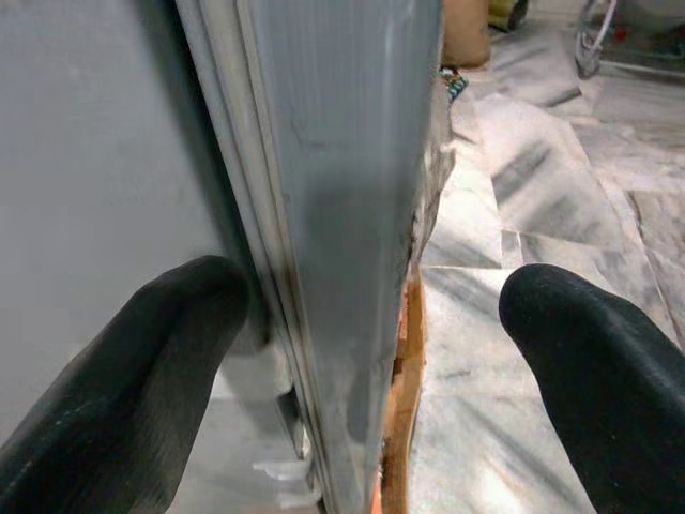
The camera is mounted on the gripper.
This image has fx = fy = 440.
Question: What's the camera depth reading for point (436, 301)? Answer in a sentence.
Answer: In camera coordinates, point (436, 301) has a depth of 94.4 centimetres.

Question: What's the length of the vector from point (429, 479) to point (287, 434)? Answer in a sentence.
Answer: The straight-line distance between point (429, 479) and point (287, 434) is 63.7 centimetres.

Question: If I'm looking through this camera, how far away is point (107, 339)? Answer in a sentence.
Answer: In camera coordinates, point (107, 339) has a depth of 6.5 centimetres.

